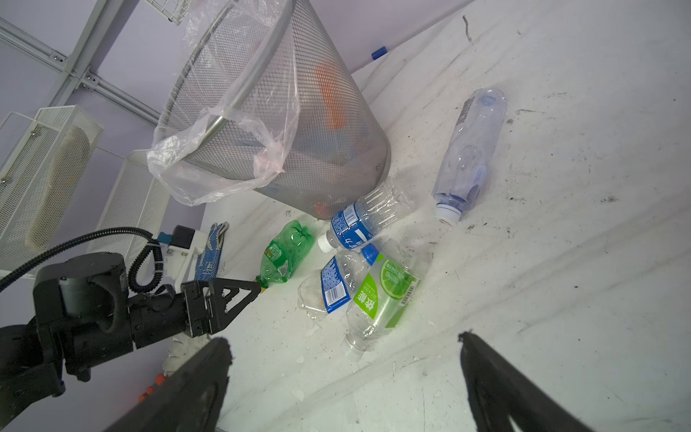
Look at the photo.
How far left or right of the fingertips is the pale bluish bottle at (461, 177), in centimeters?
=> Right by 16.1 cm.
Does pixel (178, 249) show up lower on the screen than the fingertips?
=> No.
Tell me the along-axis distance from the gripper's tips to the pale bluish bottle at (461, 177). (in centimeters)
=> 23.8 cm.
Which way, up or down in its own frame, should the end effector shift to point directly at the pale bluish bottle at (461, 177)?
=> Down.
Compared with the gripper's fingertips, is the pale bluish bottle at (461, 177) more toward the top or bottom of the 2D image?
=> Top.
